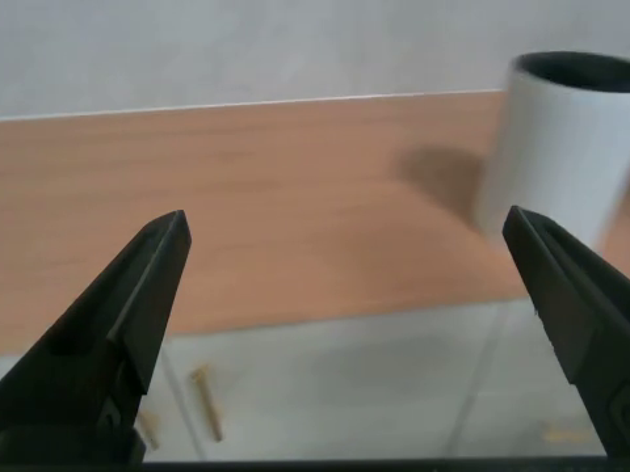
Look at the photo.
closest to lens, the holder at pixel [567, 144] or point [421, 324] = the holder at pixel [567, 144]
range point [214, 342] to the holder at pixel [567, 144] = 403 millimeters
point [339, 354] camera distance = 500 millimeters
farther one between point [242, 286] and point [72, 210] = point [72, 210]
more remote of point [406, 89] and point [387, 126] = point [406, 89]
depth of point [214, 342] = 443 millimeters
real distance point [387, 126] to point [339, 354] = 470 millimeters
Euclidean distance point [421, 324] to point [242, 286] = 206 millimeters
